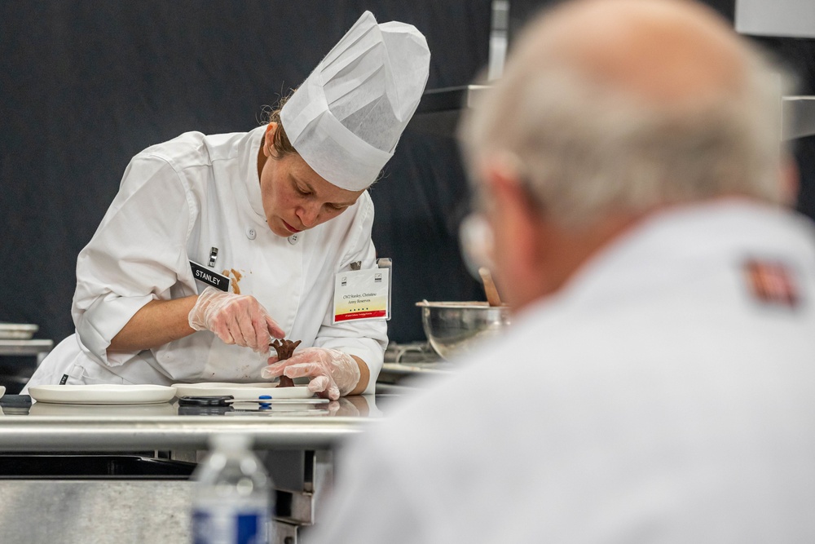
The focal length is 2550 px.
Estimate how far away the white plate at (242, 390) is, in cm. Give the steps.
Endpoints: (176, 390), (312, 392)
Physical size ≈ 21.2 cm
Apparent size = √((312 − 176)² + (392 − 390)²) = 136 px
Distance = focal length × physical size ÷ apparent size = 2550 × 21.2 ÷ 136 = 397.5 cm
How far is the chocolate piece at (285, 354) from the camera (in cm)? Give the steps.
Endpoints: (285, 339), (280, 387)
Physical size ≈ 7.8 cm
Apparent size = √((285 − 280)² + (387 − 339)²) = 48 px
Distance = focal length × physical size ÷ apparent size = 2550 × 7.8 ÷ 48 = 414.4 cm
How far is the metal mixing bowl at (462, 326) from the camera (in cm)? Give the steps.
Endpoints: (421, 320), (509, 322)
Physical size ≈ 14.8 cm
Apparent size = √((509 − 421)² + (322 − 320)²) = 88 px
Distance = focal length × physical size ÷ apparent size = 2550 × 14.8 ÷ 88 = 428.9 cm
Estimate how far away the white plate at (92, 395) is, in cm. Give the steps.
Endpoints: (29, 394), (175, 394)
Physical size ≈ 22.2 cm
Apparent size = 175 − 29 = 146 px
Distance = focal length × physical size ÷ apparent size = 2550 × 22.2 ÷ 146 = 387.7 cm
